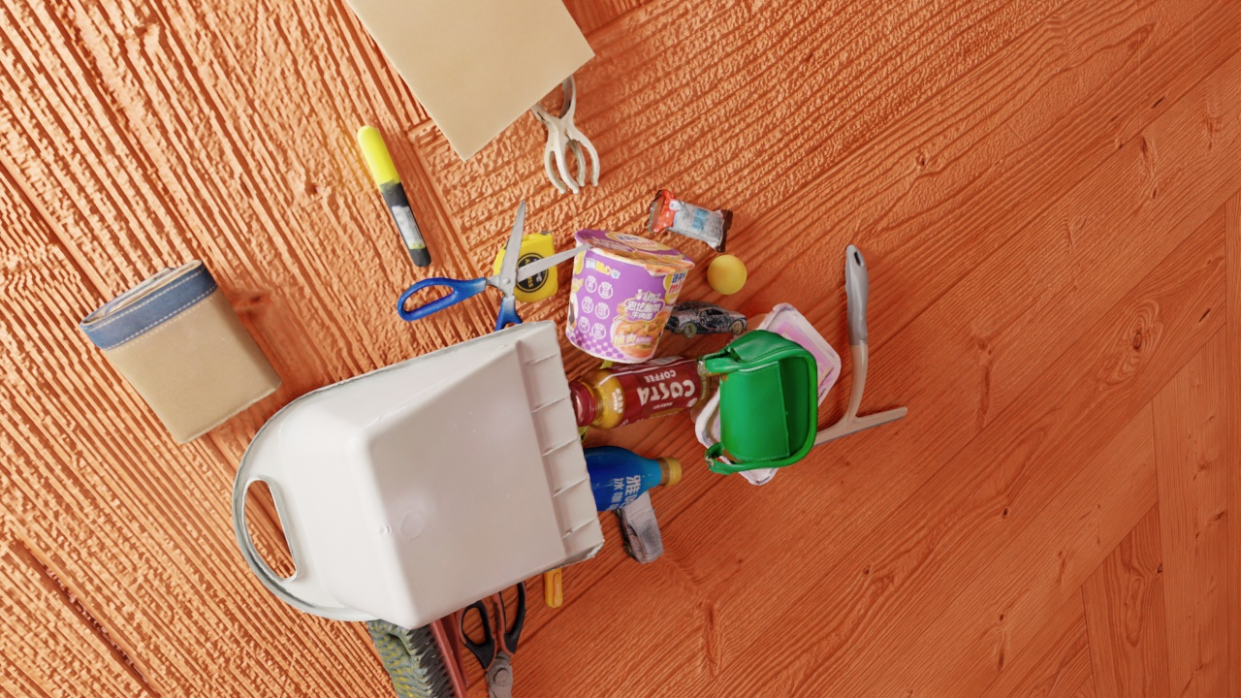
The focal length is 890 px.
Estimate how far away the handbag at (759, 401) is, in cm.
88.3
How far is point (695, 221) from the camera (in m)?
0.864
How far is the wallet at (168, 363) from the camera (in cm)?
64.8
